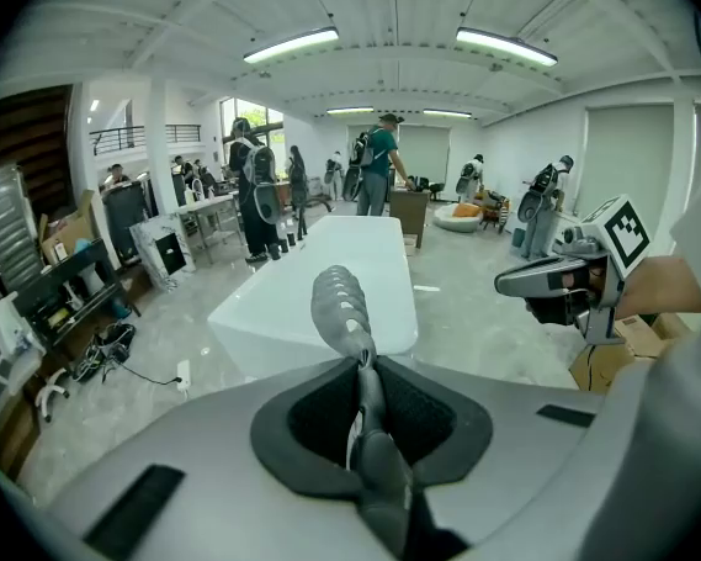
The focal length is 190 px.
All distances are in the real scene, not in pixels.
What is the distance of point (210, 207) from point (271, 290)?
2324 millimetres

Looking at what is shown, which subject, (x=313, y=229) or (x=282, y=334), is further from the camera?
(x=313, y=229)

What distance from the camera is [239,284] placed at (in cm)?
182.5

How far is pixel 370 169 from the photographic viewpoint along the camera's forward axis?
2047 mm

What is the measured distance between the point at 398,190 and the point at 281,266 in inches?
72.83

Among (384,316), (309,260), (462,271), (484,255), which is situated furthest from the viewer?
(484,255)

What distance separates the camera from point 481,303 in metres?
1.456

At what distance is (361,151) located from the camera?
1954mm

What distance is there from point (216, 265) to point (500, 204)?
16.277ft

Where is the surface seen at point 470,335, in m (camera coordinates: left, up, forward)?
(-0.863, -0.418, 1.185)

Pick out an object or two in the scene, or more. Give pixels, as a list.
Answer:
- mat (336,308)

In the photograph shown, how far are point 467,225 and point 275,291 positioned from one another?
3.462 metres

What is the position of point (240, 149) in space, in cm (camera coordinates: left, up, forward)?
(112.6, 128.9, 147.9)

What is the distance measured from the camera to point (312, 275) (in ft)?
2.919

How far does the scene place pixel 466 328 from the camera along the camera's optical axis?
1248mm

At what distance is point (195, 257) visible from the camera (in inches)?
96.30

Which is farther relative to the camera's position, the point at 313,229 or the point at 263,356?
the point at 313,229

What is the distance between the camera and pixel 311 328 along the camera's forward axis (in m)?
0.592
